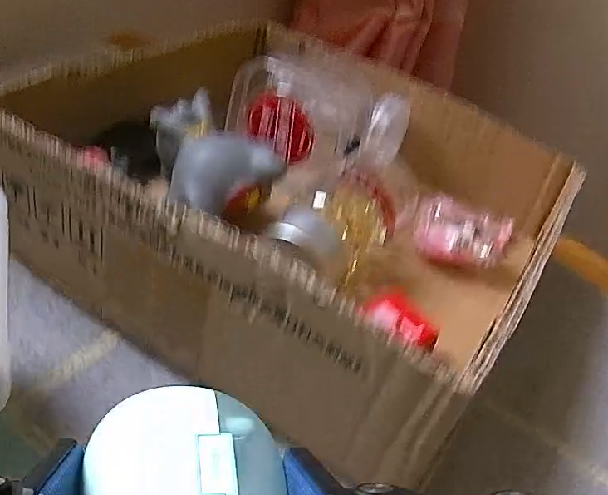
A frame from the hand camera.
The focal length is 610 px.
- Depth reading at the point at <26, 7>, in cm? Answer in a sentence.
- The distance from the camera to the point at <26, 7> comes out to 52.9 centimeters.
- If I'm looking through this camera, how far away is the point at <58, 315>, in cm? Use a full sentence.
- Seen from the camera, the point at <58, 315> lies at a depth of 26.9 centimeters.
- What is the depth value of the point at <223, 215>, in cm? Use a full sentence.
- The point at <223, 215> appears at a camera distance of 30.1 centimeters.
- The point at <197, 103> from the point at <26, 7>, distance, in cm? Use a full sentence.
- The segment joining the point at <197, 103> and the point at <26, 7> has a length of 33.2 centimeters.
- What's the camera's distance to the point at <387, 385>, in cm? Answer in a sentence.
- The distance from the camera to the point at <387, 385> comes out to 19.7 centimeters.
